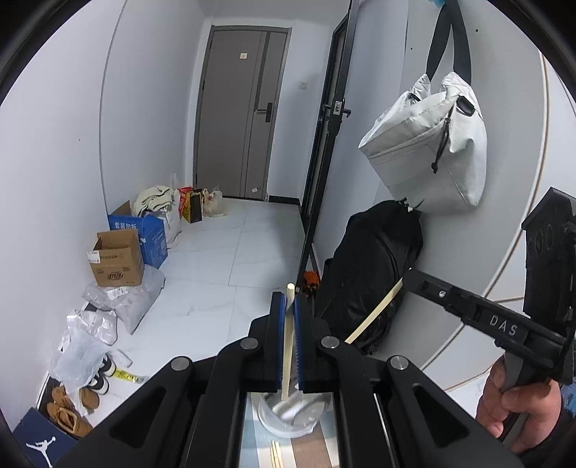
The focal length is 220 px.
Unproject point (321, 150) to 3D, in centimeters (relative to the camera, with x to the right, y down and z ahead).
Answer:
(31.2, -87.0, 188.0)

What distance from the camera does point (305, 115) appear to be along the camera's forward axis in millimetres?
2008

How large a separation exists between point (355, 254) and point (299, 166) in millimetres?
2002

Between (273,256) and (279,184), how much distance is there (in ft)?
3.754

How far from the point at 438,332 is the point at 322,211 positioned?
3.761 feet

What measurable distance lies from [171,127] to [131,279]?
1.454m

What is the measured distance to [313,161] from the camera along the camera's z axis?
6.813 ft

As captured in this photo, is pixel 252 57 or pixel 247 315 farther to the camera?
pixel 252 57

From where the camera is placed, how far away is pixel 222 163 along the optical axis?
2.250m

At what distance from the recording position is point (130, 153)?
1071 mm

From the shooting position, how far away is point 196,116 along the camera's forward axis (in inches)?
75.31

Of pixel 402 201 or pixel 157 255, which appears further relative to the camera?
pixel 157 255

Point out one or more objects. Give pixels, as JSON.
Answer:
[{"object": "checked mat", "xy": [252, 439]}, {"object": "grey holder", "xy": [288, 410]}]

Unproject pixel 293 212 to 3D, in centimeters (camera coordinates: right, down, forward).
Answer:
(6.4, -35.1, 231.9)

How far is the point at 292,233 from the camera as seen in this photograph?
6.237 ft

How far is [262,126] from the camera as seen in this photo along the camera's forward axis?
2063mm

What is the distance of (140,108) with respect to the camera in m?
1.023

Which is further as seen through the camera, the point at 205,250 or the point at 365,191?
the point at 205,250
